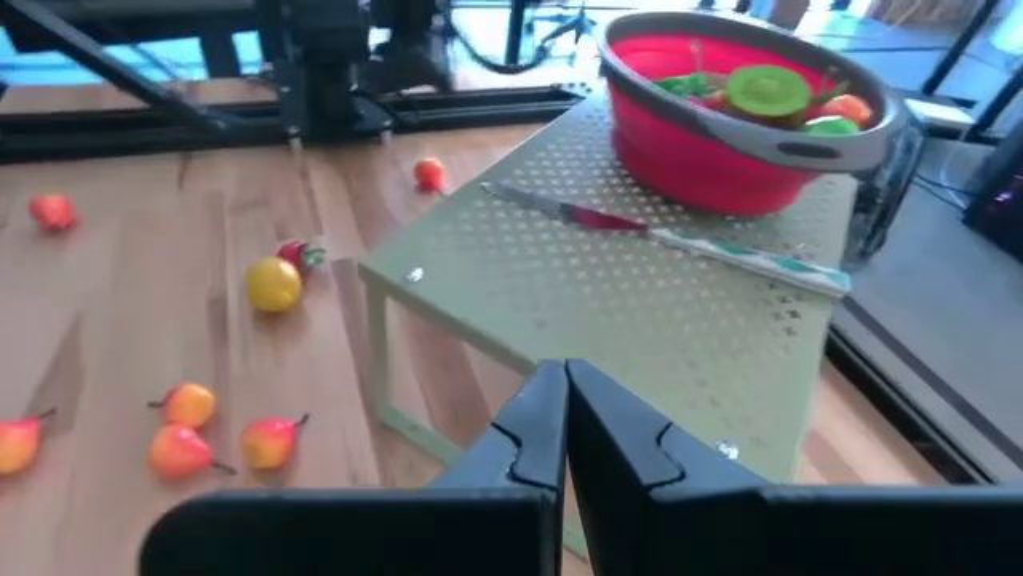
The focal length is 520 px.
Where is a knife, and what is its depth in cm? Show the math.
Position in the image: (819, 279)
Opposite edges: (480, 185), (849, 287)
Span in pixels = sqrt((849 - 480)**2 + (287 - 185)**2) = 383 px
Actual span ~ 23.2 cm
Depth = focal length * actual span / span in pixels = 520 * 23.2 / 383 = 31.5 cm
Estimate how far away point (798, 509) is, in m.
0.03
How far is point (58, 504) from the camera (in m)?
0.31
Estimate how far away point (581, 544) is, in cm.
33.2
